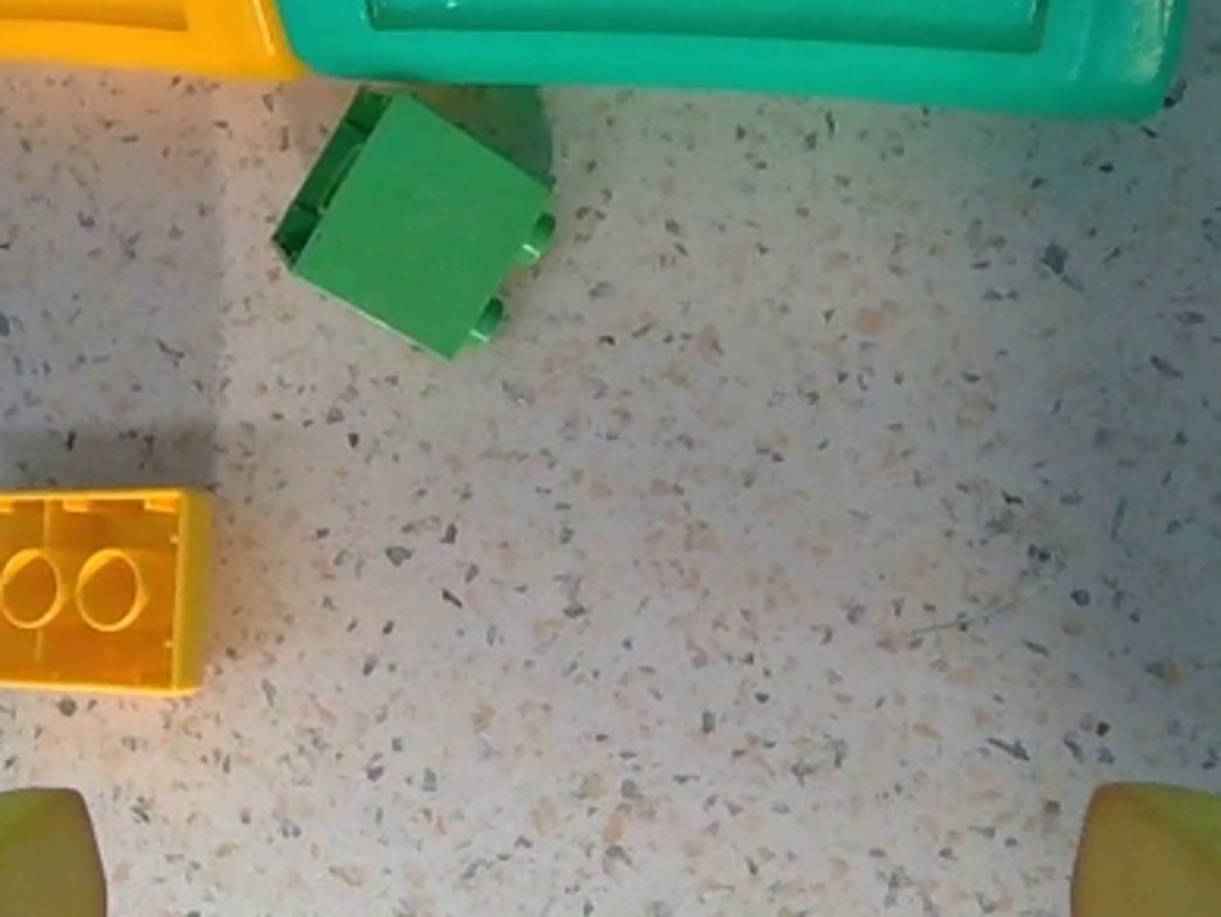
Because of the yellow three-stud brick seen at x=39, y=588, which side of the frame is the risky lane, right or left?
Answer: left
Which has less clearance from the photo's bottom edge, the small green plastic brick seen at x=412, y=221 or the yellow three-stud brick seen at x=39, y=588?
Answer: the yellow three-stud brick
Which one, the small green plastic brick seen at x=412, y=221 or the yellow three-stud brick seen at x=39, y=588, is not the leftmost of the two?
Answer: the small green plastic brick
